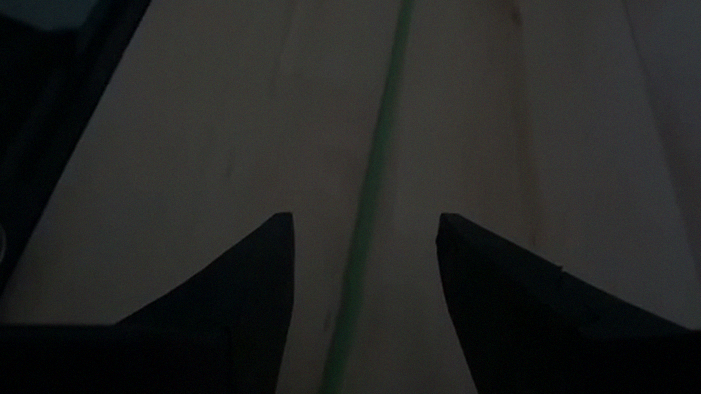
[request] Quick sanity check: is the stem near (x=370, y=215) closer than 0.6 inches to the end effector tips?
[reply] no
